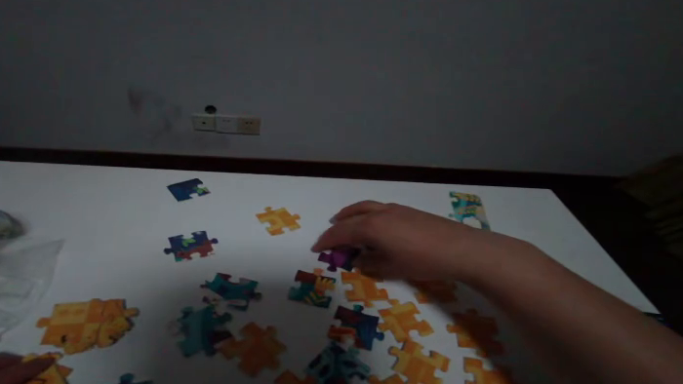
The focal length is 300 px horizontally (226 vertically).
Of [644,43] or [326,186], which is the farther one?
[644,43]

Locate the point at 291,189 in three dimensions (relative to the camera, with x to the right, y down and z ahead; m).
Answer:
(-0.072, -0.005, 0.436)

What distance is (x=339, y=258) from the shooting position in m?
0.352

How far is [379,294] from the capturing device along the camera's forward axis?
0.325 metres

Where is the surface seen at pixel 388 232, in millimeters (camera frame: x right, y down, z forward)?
(40, 48, 275)

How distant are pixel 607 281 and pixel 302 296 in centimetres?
39.0

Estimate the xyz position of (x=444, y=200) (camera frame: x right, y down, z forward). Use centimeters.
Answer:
(14.7, 2.2, 49.1)

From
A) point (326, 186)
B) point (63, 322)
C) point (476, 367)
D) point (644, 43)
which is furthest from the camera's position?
point (644, 43)

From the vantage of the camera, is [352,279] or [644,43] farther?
[644,43]

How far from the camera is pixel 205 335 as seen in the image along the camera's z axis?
237 mm

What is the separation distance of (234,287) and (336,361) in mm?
137

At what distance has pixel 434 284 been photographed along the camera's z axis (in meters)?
0.355

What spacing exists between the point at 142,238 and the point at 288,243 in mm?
173

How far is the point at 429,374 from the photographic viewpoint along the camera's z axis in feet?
0.869

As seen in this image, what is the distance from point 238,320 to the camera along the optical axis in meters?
0.257

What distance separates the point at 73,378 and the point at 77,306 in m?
0.079

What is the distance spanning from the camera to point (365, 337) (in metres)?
0.279

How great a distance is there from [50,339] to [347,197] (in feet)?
1.298

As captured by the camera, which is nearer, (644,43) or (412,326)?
(412,326)

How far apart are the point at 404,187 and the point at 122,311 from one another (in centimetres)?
43.8

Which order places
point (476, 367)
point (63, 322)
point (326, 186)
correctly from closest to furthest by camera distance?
point (63, 322)
point (476, 367)
point (326, 186)

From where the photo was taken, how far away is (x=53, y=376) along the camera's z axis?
0.173 m

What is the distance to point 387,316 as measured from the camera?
1.002 ft
